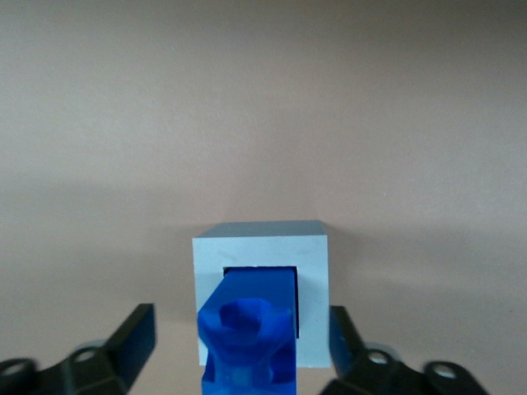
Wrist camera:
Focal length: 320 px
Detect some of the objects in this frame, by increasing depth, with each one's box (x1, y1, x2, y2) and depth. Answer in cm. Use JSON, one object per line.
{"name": "blue plastic peg", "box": [198, 267, 296, 395], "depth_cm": 15.9}
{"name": "light blue square block", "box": [193, 221, 330, 367], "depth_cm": 20.7}

